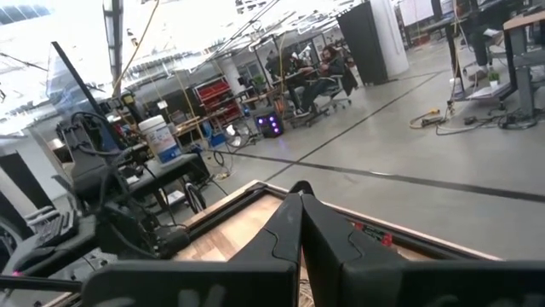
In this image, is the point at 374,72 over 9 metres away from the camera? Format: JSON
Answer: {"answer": false}
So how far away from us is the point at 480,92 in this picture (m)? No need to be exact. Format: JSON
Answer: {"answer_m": 2.9}
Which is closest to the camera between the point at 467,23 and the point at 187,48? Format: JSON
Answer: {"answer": "point at 467,23"}
